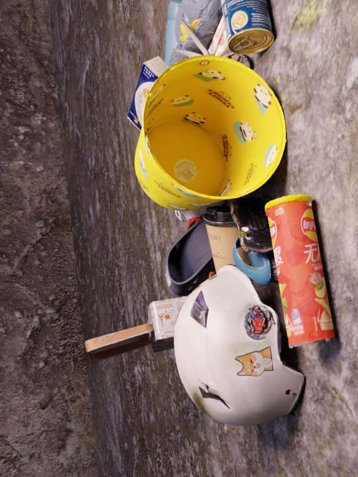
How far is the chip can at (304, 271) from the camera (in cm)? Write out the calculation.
Opposite edges: (286, 195), (312, 342)
Real size parallel to the image plane ≈ 22.0 cm
Apparent size = √((312 − 286)² + (342 − 195)²) = 149 px
Focal length ≈ 610 px
Depth = focal length × real size / apparent size = 610 × 22.0 / 149 = 90.1 cm
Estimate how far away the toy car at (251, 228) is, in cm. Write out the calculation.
Opposite edges: (247, 197), (255, 253)
Real size parallel to the image plane ≈ 9.2 cm
Apparent size = √((255 − 247)² + (253 − 197)²) = 57 px
Depth = focal length × real size / apparent size = 610 × 9.2 / 57 = 98.5 cm
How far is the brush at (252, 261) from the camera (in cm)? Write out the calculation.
Opposite edges: (232, 253), (276, 274)
Real size parallel to the image plane ≈ 8.1 cm
Apparent size = √((276 − 232)² + (274 − 253)²) = 49 px
Depth = focal length × real size / apparent size = 610 × 8.1 / 49 = 100.8 cm
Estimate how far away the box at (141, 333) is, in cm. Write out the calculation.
Opposite edges: (89, 358), (186, 296)
Real size parallel to the image plane ≈ 23.4 cm
Apparent size = √((186 − 89)² + (358 − 296)²) = 115 px
Depth = focal length × real size / apparent size = 610 × 23.4 / 115 = 124.1 cm
